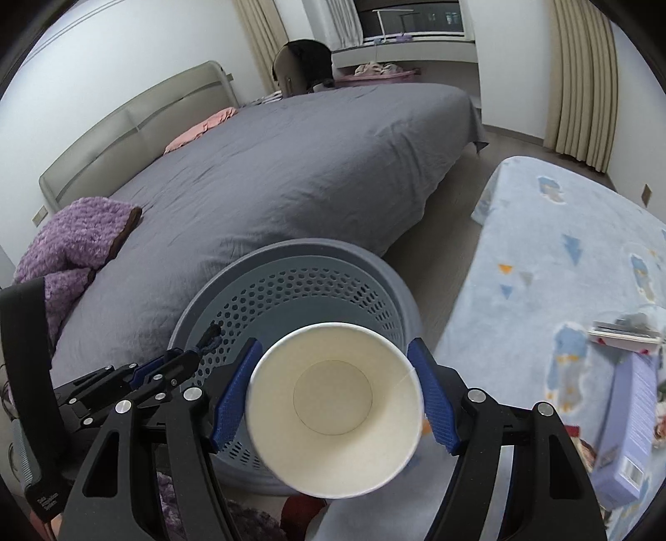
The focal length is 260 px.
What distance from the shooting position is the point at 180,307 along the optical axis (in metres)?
0.306

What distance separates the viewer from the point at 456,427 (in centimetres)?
6.2

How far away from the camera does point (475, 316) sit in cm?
20.2

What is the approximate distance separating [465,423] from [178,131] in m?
2.366

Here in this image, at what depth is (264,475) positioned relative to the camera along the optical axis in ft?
0.489

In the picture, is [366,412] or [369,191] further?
[369,191]

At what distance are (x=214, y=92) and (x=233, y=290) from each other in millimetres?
2334

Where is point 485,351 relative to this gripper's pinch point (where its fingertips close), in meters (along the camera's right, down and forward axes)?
(0.123, 0.019, 0.051)

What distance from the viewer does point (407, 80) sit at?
1.640 meters

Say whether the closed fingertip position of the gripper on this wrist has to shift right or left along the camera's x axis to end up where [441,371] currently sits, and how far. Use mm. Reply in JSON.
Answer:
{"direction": "right", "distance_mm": 39}

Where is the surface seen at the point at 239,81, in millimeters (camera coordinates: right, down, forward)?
(-982, -2084, 1879)

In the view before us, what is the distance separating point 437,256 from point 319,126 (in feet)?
1.909

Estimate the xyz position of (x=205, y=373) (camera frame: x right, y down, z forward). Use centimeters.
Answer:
(-16.0, 11.0, 27.4)

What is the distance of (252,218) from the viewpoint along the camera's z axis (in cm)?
36.9

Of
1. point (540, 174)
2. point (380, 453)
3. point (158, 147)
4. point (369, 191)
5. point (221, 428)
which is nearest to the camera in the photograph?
point (221, 428)

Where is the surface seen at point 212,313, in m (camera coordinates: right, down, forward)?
(-0.154, 0.037, 0.296)

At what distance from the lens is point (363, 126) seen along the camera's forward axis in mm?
521

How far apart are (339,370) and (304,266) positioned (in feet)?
0.697

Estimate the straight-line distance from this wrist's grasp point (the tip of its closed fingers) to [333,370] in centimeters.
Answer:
1.6

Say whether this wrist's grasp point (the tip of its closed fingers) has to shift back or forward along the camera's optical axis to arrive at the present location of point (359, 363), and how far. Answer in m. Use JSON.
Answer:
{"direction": "back", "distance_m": 0.019}

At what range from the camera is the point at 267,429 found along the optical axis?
88mm

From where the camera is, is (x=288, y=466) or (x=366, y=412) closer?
(x=288, y=466)

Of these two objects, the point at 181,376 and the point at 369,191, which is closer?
the point at 181,376

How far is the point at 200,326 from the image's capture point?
0.280 metres

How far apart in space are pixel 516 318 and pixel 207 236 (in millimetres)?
413

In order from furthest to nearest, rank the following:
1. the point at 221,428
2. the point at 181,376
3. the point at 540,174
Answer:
the point at 540,174 > the point at 181,376 > the point at 221,428

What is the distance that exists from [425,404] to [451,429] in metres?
0.023
